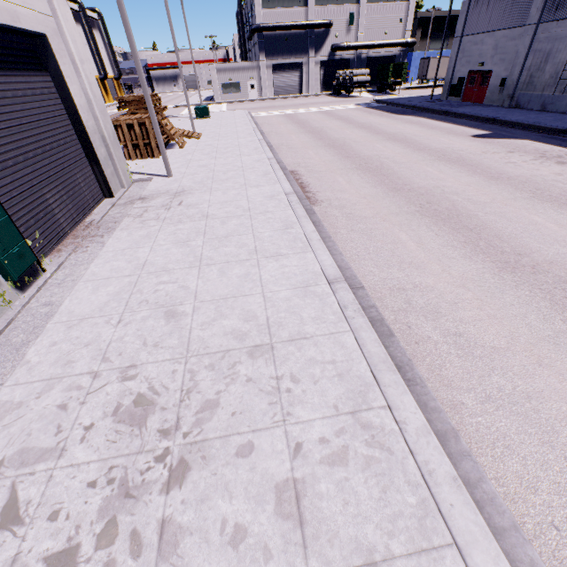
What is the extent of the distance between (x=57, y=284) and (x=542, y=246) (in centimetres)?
1082

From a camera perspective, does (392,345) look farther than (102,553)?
Yes

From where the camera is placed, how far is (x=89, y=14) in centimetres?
5878

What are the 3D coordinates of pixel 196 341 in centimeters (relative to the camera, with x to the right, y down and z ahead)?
(-135, 90, 438)

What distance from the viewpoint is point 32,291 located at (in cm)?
586

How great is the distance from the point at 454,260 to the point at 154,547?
265 inches

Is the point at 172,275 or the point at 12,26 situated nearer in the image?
the point at 172,275

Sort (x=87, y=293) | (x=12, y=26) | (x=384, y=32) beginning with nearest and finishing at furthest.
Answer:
1. (x=87, y=293)
2. (x=12, y=26)
3. (x=384, y=32)

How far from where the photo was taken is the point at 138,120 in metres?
14.3

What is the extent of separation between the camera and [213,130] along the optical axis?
21.6 metres

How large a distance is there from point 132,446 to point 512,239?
8502 millimetres

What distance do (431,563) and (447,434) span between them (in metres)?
1.31

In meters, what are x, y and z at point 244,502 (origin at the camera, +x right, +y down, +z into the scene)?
(-0.37, 2.08, 2.69)

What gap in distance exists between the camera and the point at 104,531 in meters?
2.58

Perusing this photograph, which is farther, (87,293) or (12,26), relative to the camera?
(12,26)

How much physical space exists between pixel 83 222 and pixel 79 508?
8.30 metres

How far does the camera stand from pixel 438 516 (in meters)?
2.53

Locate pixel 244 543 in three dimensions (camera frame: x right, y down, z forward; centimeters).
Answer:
(-33, 226, 246)

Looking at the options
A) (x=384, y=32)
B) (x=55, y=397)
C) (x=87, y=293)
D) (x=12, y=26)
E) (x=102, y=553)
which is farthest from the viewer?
(x=384, y=32)

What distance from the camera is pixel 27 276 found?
19.7ft

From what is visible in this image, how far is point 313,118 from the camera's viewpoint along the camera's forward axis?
25.8 meters

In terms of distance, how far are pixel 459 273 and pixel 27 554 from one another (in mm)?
7220

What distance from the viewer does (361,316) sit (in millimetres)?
4566
